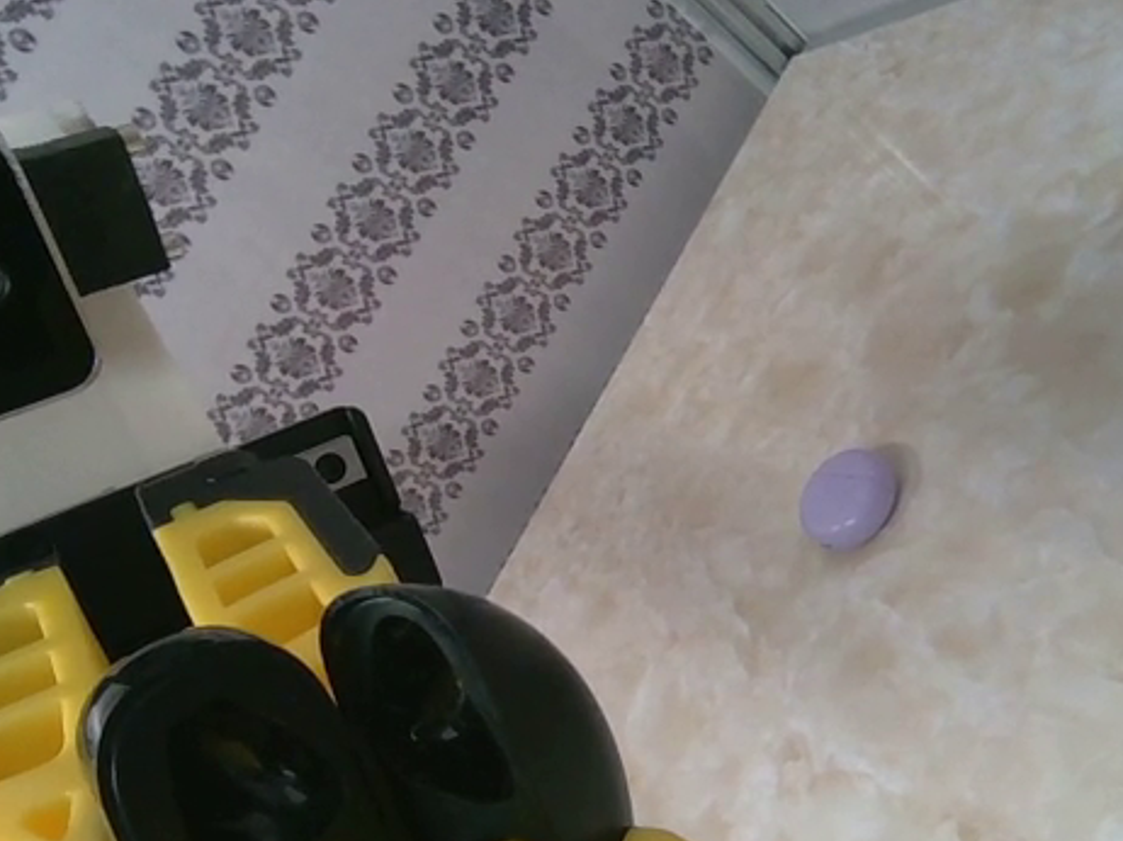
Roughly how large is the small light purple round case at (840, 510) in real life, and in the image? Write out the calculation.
Physical span: about 4.9 cm
Edges: (819, 542), (879, 453)
Span in the image = sqrt((879 - 819)^2 + (542 - 453)^2) = 107 px
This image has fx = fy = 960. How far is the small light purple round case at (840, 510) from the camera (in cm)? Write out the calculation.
Depth = focal length * physical span / span in the image = 960 * 4.9 / 107 = 44.0 cm
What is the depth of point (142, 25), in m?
0.63
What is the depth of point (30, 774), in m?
0.10
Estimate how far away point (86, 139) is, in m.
0.15
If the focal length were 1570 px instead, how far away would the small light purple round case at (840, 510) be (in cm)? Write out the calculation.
Depth = focal length * physical span / span in the image = 1570 * 4.9 / 107 = 71.9 cm
